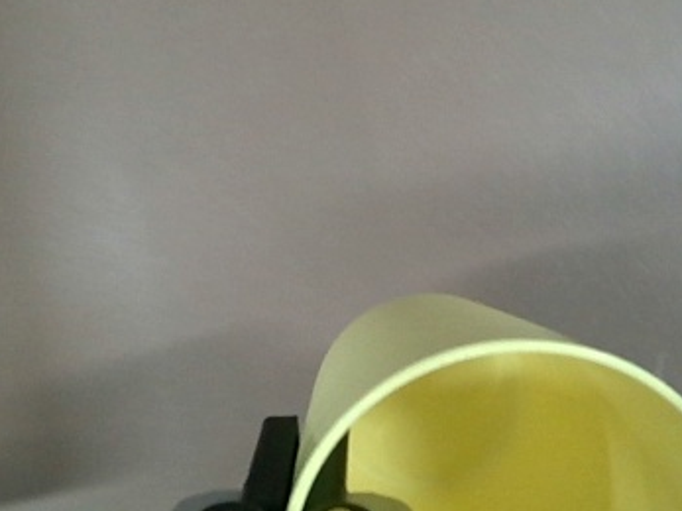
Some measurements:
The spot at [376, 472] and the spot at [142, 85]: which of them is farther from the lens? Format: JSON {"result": "spot at [142, 85]"}
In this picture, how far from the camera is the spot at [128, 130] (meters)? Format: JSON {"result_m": 0.293}
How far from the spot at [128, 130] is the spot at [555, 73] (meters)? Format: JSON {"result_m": 0.171}
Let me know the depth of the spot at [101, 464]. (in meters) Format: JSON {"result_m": 0.297}
